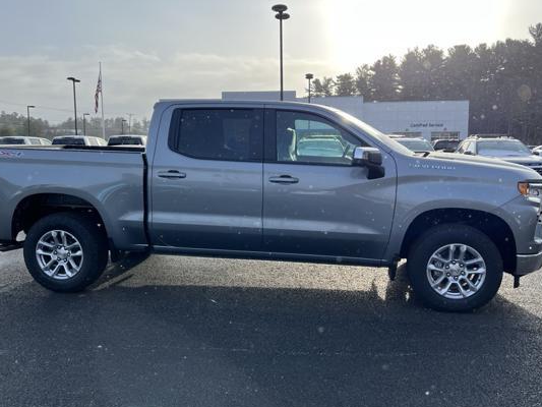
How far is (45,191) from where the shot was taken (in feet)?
17.0

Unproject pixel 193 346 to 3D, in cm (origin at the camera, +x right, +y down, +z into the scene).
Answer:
(-63, 117, 395)

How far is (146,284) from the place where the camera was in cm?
572

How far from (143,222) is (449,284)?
3181 mm

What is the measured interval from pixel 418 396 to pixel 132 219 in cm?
329

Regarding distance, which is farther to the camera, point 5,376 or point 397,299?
point 397,299

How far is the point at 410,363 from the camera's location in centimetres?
364

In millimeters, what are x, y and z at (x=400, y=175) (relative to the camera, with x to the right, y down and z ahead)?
(1246, -269, 4642)

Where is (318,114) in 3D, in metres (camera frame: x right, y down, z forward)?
(0.49, -0.91, 4.93)

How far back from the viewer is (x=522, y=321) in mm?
4514

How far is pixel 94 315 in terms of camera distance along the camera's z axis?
467 centimetres

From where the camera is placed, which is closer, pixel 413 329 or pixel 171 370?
pixel 171 370

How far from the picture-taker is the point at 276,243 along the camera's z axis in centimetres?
490

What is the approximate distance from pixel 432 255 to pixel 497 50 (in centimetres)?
8352

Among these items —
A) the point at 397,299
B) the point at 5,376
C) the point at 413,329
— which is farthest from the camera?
the point at 397,299

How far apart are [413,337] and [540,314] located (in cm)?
148

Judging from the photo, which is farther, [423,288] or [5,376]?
[423,288]

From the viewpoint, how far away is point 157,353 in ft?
12.5

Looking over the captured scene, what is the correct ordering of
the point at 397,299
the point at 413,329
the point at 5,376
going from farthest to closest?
the point at 397,299 > the point at 413,329 > the point at 5,376

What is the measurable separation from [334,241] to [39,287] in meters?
3.46

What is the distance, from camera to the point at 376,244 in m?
4.72

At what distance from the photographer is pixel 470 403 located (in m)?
3.09

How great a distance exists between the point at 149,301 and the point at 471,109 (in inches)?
3161
